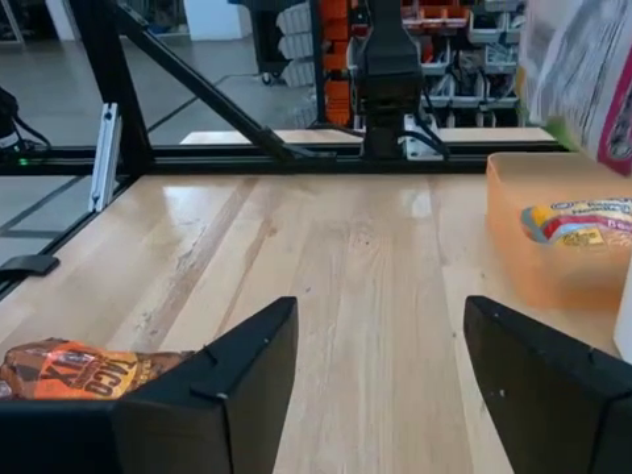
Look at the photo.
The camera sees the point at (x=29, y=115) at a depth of 336.2cm.
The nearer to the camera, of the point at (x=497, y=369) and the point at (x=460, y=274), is the point at (x=497, y=369).
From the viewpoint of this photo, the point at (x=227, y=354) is 7.3cm away.
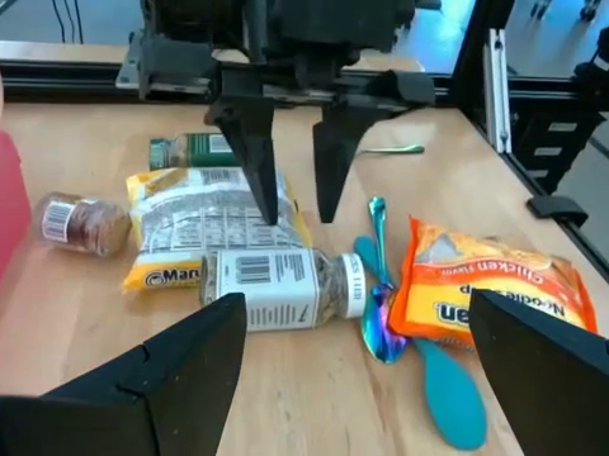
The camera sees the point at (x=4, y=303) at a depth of 28.2cm.
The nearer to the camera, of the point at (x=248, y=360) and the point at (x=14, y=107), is the point at (x=248, y=360).
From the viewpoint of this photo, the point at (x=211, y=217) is 29.8cm away.
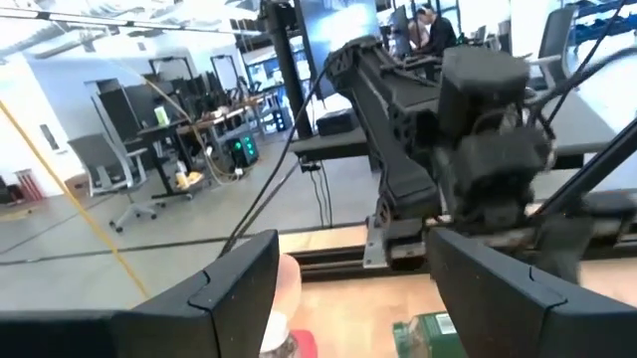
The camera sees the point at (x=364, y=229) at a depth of 68.4cm.
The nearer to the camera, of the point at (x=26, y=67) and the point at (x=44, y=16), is the point at (x=44, y=16).
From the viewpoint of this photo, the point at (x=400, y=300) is 47.4cm away.
